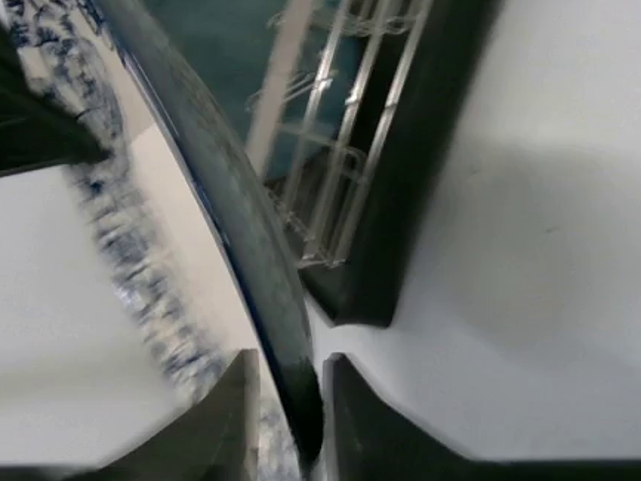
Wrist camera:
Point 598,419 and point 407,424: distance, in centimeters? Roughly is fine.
About 19 cm apart.
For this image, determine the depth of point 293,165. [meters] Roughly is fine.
About 0.48 m.
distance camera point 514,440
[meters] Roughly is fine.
Around 0.29 m.
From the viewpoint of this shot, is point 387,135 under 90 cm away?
Yes.
